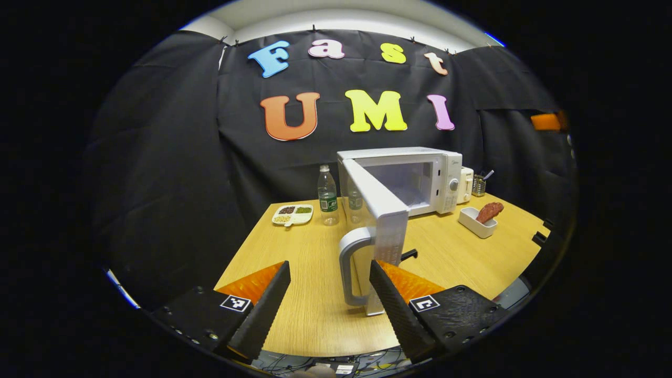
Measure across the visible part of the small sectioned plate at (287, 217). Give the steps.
Physical size ≈ 15.5 cm
Opposite edges: (272, 217), (312, 213)
Apparent size = √((312 − 272)² + (217 − 213)²) = 40 px
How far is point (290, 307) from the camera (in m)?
0.237
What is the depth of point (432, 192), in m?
0.491
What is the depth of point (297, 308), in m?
0.233
